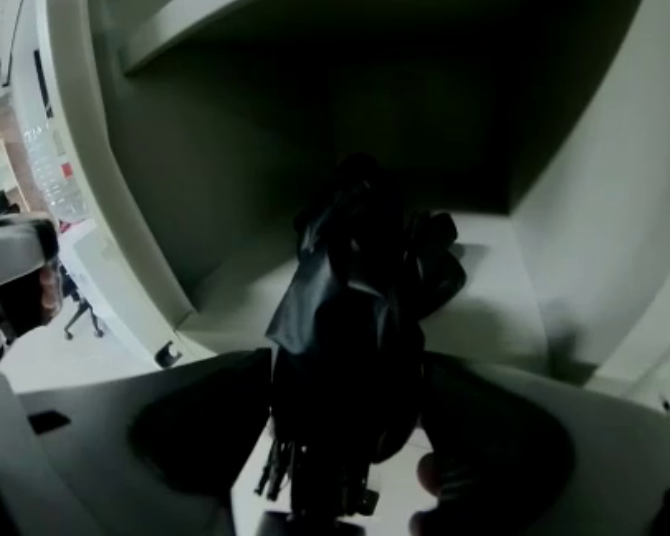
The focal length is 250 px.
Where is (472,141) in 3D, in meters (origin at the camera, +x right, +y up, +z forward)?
(0.223, 0.198, 0.337)

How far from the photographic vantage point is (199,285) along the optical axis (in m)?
0.22

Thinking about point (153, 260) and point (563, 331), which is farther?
point (153, 260)

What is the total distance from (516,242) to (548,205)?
7.6cm

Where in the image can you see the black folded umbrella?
(353,290)

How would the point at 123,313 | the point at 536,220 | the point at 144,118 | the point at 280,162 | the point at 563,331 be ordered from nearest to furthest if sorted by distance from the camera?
1. the point at 563,331
2. the point at 144,118
3. the point at 536,220
4. the point at 280,162
5. the point at 123,313

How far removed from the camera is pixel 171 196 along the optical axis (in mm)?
183

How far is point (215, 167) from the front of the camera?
21.8 centimetres

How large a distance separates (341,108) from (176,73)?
0.983 ft

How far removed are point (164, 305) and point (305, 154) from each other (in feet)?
0.92

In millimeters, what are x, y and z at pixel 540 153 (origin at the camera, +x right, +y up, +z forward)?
(169, 88, 155)

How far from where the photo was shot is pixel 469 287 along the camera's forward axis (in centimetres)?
18.3

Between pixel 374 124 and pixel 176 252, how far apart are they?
36.3 centimetres

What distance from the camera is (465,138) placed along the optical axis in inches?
13.31

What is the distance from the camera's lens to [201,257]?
0.23m

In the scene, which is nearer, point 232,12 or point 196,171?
point 232,12

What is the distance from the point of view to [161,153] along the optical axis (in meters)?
0.17

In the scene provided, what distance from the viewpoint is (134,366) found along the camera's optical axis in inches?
48.01
